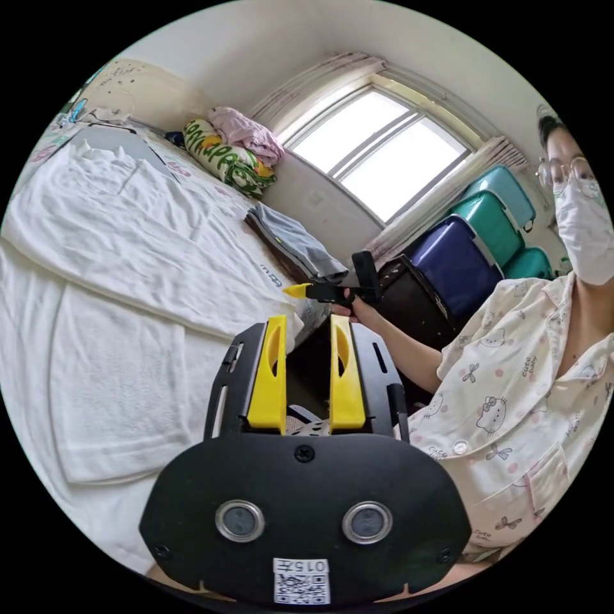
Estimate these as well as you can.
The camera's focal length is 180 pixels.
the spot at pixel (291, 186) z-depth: 1492 millimeters.
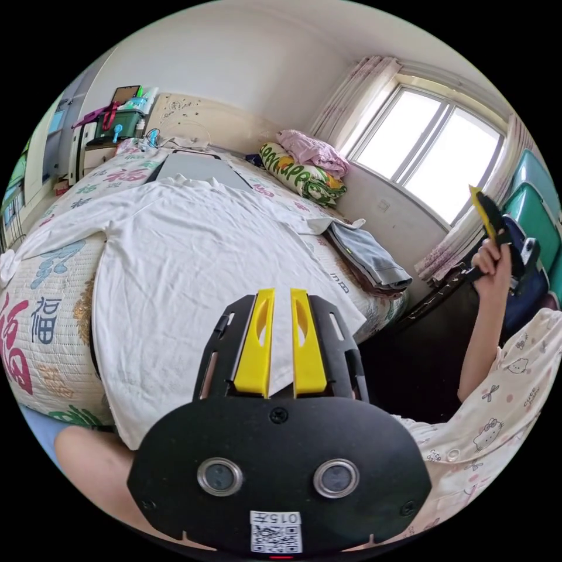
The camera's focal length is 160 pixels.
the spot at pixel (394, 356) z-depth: 774 millimeters.
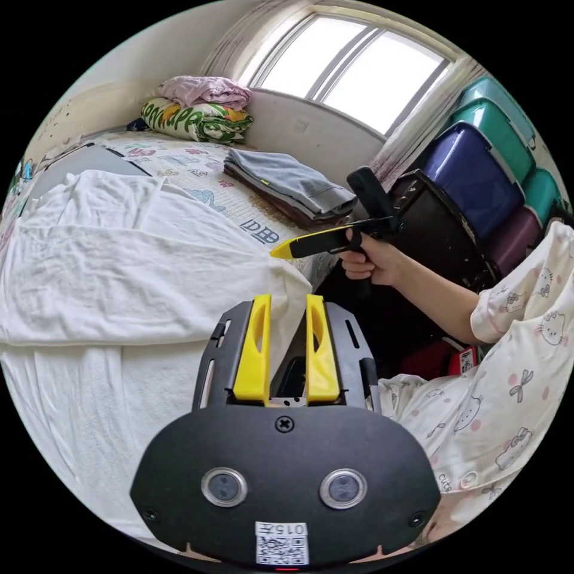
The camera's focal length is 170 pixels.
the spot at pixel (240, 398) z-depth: 60 millimeters.
